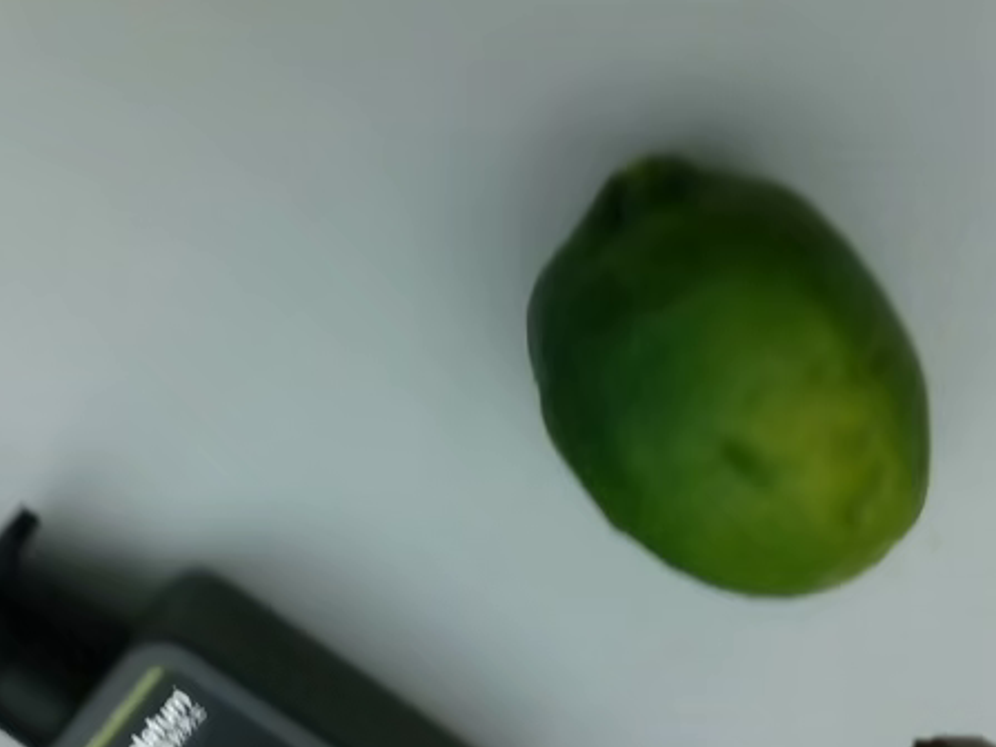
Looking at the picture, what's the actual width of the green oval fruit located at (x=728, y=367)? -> 6.2 centimeters
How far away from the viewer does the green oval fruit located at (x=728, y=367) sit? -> 22.2 centimeters
